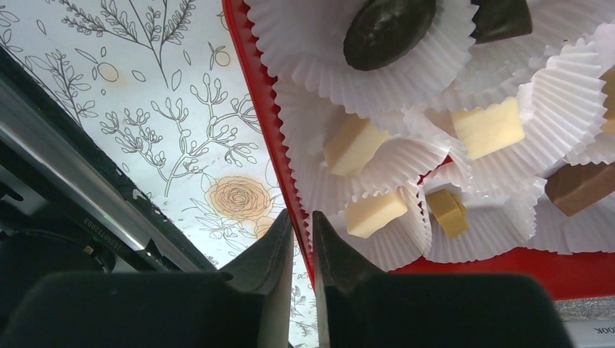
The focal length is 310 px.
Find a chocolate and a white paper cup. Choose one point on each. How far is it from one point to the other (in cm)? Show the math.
Chocolate: pixel (391, 22), depth ≈ 10.5 cm
White paper cup: pixel (299, 28), depth ≈ 11.5 cm
Offset in the image plane ≈ 3.2 cm
Depth offset = 11.5 - 10.5 = 1.0 cm
Total distance = sqrt(offset in the image plane^2 + depth offset^2) = sqrt(3.2^2 + 1.0^2) = 3.4 cm
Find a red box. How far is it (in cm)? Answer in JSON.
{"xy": [575, 275], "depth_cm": 17.2}
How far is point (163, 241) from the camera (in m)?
0.241
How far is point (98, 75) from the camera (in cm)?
14.6
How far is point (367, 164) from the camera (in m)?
0.154
